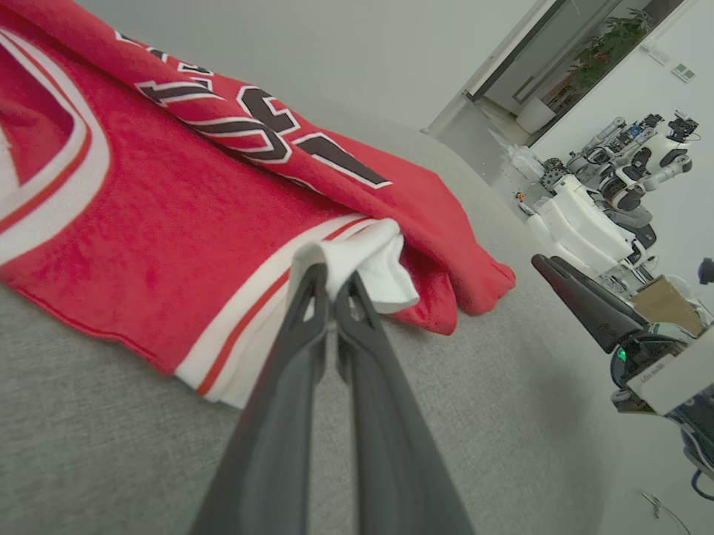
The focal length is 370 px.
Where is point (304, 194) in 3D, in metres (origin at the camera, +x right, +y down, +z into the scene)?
(-0.029, -0.041, 0.200)

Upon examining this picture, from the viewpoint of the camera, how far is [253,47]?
63.5 cm

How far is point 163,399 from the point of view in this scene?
0.115 metres

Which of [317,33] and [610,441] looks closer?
[610,441]

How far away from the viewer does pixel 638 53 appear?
321.5 centimetres

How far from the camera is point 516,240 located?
1.598 ft

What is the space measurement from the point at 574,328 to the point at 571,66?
4605mm

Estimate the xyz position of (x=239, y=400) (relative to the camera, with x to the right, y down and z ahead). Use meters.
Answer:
(-0.043, 0.049, 0.131)

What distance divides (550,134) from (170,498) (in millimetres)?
4328

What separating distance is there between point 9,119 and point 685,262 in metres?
4.050

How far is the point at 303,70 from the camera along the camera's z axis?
0.737 metres

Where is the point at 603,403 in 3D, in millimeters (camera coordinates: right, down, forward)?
(238, 132, 373)

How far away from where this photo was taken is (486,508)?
189mm

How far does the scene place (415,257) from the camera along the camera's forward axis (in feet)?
0.757

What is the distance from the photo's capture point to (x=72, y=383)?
0.101 metres

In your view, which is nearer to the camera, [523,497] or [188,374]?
[188,374]

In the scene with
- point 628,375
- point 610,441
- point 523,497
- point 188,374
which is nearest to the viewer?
point 188,374

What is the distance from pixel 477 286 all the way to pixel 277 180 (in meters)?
0.161

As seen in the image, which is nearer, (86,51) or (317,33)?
(86,51)

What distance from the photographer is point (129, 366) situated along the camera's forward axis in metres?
0.114

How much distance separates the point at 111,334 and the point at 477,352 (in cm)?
21.9

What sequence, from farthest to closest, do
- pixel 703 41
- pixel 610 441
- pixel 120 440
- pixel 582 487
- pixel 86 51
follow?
pixel 703 41 > pixel 610 441 > pixel 582 487 > pixel 86 51 > pixel 120 440

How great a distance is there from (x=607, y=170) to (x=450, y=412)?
11.365ft
